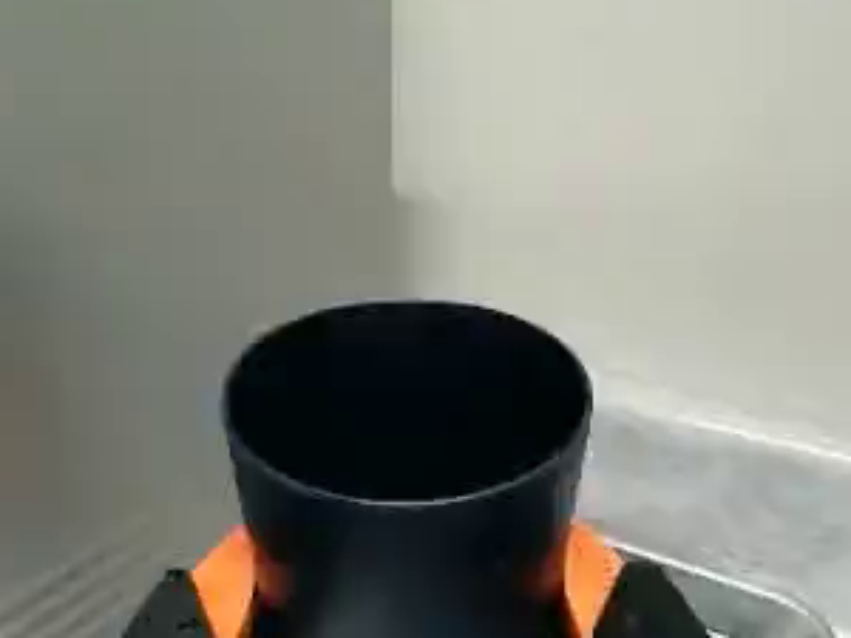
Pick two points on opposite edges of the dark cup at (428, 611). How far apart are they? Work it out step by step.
True size ≈ 6.1 cm
Opposite edges: (260, 582), (548, 633)
Apparent size = √((548 − 260)² + (633 − 582)²) = 292 px
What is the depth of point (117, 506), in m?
0.24
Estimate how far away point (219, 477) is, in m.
0.28
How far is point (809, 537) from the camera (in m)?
0.33
